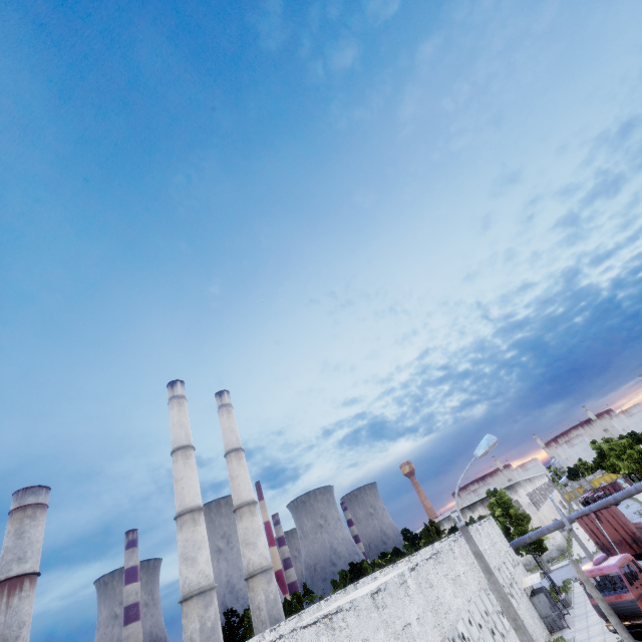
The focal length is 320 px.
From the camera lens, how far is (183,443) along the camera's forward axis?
110 feet

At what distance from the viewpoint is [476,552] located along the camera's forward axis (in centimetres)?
941

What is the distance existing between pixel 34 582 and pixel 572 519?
77976 millimetres

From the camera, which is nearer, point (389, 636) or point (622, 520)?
point (389, 636)

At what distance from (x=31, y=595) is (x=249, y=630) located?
45711 millimetres

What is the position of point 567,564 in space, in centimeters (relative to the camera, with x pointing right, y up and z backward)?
(3059, -3022, -3988)

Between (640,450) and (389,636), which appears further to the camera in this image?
(640,450)

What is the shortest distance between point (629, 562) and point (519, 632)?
1764cm

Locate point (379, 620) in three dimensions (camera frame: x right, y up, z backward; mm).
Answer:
(2261, -11536, -12367)

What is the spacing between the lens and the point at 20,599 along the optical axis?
50.1 m

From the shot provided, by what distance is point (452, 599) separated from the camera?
17.2m

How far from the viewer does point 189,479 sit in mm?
31391

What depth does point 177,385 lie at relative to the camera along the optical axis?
38125 millimetres

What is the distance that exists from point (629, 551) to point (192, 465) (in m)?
35.0

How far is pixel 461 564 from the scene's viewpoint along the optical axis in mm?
20656

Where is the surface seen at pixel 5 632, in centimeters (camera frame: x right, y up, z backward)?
(-4632, -4573, -4712)

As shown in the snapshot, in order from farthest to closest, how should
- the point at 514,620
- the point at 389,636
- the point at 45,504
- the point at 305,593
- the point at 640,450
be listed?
1. the point at 45,504
2. the point at 640,450
3. the point at 305,593
4. the point at 389,636
5. the point at 514,620

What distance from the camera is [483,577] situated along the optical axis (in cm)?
2180

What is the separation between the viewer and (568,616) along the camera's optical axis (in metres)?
26.1

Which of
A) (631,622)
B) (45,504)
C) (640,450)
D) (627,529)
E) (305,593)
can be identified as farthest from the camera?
(45,504)

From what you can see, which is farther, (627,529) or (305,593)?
(305,593)

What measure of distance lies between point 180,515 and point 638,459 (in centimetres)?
7193

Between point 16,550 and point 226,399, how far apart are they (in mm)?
48055
